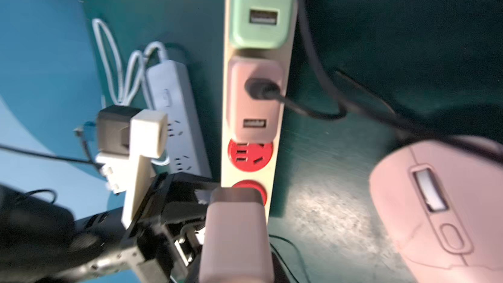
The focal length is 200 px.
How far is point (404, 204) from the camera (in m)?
0.104
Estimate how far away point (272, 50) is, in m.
0.119
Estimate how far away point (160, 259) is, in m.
0.160
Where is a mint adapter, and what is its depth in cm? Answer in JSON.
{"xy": [261, 14], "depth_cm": 10.4}
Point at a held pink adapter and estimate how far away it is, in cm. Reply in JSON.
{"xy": [235, 250], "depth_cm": 7.3}
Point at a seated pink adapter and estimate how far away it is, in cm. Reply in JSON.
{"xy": [255, 99], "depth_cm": 11.9}
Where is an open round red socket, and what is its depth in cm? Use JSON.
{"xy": [251, 155], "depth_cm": 15.3}
